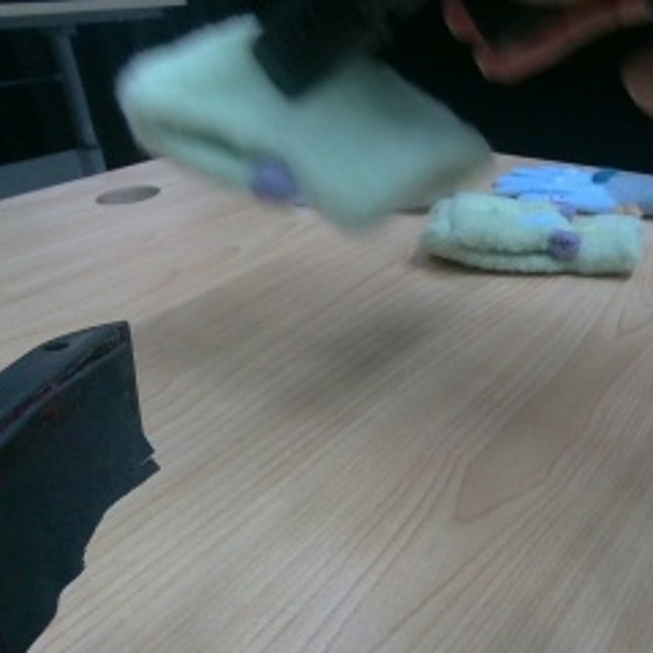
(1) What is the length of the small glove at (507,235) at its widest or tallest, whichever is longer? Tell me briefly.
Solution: The actual length of the small glove at (507,235) is close to 11.0 centimetres.
